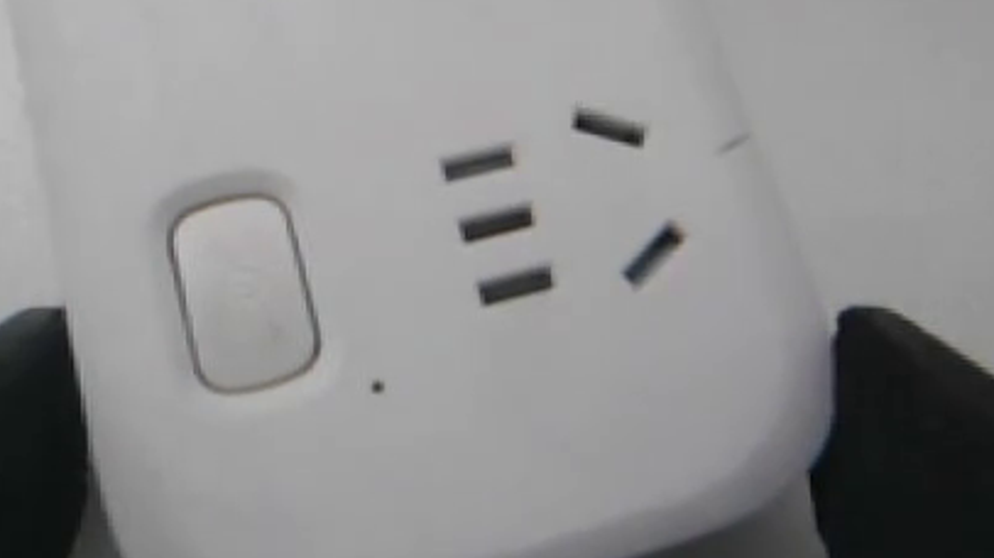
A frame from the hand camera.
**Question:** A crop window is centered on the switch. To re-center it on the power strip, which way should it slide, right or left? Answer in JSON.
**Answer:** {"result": "right"}

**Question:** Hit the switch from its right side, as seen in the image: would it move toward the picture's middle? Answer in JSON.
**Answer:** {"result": "no"}

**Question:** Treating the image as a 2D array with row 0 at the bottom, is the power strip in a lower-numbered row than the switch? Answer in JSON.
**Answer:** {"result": "no"}

